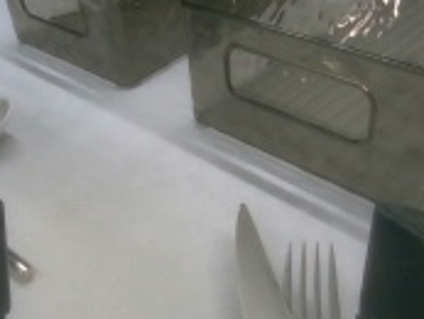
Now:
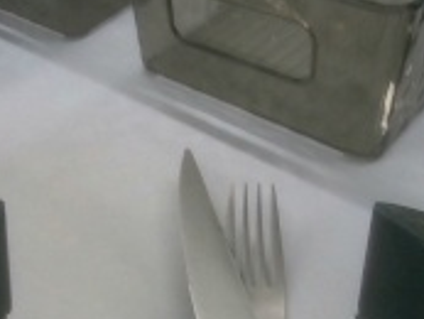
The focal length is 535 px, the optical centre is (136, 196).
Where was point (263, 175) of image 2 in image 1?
[317, 232]
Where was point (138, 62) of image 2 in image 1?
[189, 114]
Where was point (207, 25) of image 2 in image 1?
[259, 82]
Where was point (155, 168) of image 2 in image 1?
[207, 219]
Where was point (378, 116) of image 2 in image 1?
out of view
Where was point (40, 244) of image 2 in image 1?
[93, 289]
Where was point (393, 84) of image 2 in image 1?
out of view
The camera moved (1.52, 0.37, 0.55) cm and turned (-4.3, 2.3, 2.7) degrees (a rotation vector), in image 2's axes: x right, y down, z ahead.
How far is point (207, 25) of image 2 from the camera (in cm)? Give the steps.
Match in image 1: (259, 82)
Lens distortion: small
With the camera's turn undone = (259, 82) rotated by (4.3, -2.3, -2.7) degrees = (232, 35)
Disparity in x = 232 - 207 = 25 px
Pixels from centre = 232 - 136 = 96 px
Depth = (focal length * move right - pixels from centre * move ahead) / disparity = (535 * 1.52 - 96 * 0.55) / 25 = (813.2 - 52.8) / 25 = 760.4 / 25 = 30.4 cm
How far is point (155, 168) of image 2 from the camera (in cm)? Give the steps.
Match in image 1: (207, 219)
Lens distortion: small
With the camera's turn undone = (207, 219) rotated by (4.3, -2.3, -2.7) degrees = (185, 176)
Disparity in x = 185 - 155 = 30 px
Pixels from centre = 185 - 136 = 49 px
Depth = (focal length * move right - pixels from centre * move ahead) / disparity = (535 * 1.52 - 49 * 0.55) / 30 = (813.2 - 26.95) / 30 = 786.25 / 30 = 26.2 cm
